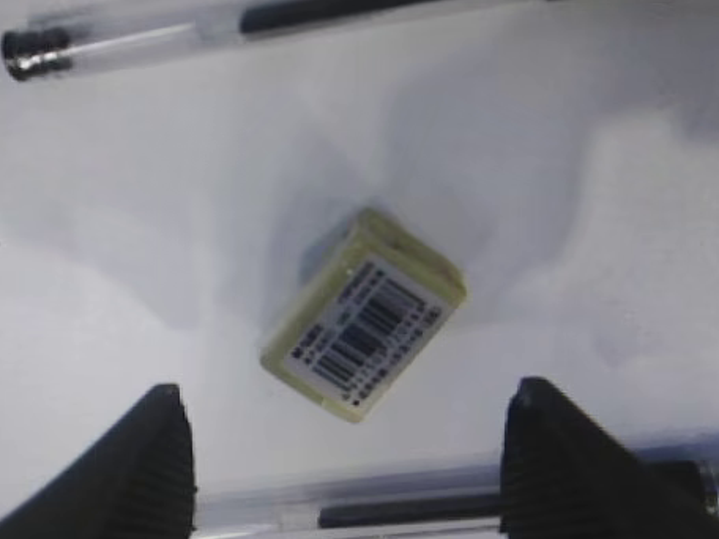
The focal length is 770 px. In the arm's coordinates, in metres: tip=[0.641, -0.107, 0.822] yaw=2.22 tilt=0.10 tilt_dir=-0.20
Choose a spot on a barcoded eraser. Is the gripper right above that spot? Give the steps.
Barcoded eraser: at (365, 312)
Going straight down, the gripper lands at: (346, 354)
Error right in the image ≈ 0.003 m
Error up in the image ≈ 0.009 m
Image right, in the arm's axes = (cos(yaw), sin(yaw)) = (cos(2.22), sin(2.22)) = (-0.605, 0.797)
Image up, in the arm's axes = (-sin(yaw), cos(yaw)) = (-0.797, -0.605)
Move = error right × image right + error up × image up = 0.003 × (-0.605, 0.797) + 0.009 × (-0.797, -0.605) = (-0.009, -0.003) m
Target = tip + move = (0.641, -0.107) + (-0.009, -0.003) = (0.632, -0.110) m
Distance to move = √((-0.009)² + (-0.003)²) = 0.009 m
Lined up (within 0.02 m)? 0.009 < 0.02, so yes
